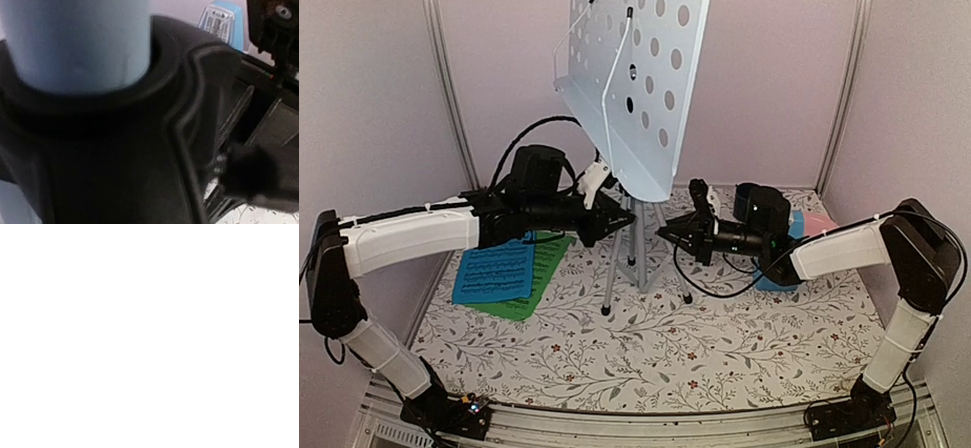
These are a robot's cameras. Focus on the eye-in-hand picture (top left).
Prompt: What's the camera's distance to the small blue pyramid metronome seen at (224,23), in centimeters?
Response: 36.0 cm

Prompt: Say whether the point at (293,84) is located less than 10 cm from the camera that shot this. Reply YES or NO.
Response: NO

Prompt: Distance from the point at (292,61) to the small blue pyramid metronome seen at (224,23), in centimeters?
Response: 24.4 cm

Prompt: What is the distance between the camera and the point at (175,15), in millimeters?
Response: 736 mm

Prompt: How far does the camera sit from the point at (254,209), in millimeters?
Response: 377 mm

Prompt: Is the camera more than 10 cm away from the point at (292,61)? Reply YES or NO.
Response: YES

